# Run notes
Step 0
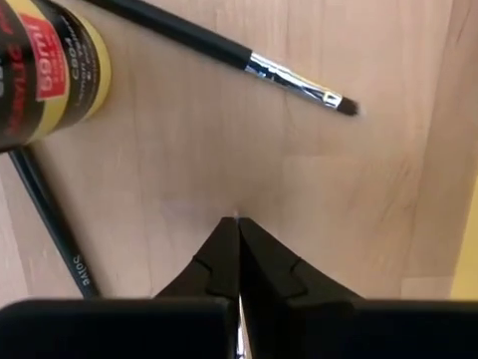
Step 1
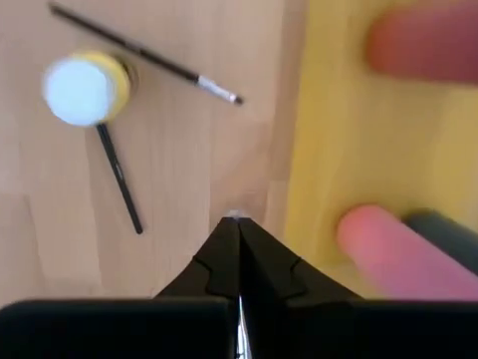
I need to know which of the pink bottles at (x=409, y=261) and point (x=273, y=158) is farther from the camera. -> point (x=273, y=158)
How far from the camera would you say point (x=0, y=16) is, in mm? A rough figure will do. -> 190
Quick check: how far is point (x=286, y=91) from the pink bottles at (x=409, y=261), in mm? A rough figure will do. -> 142
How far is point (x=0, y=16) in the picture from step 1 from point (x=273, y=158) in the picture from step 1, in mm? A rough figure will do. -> 211
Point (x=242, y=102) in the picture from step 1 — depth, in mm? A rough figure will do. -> 238
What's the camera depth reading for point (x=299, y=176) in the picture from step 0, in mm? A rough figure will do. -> 109
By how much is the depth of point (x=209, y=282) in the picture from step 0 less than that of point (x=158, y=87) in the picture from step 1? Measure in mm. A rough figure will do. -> 160
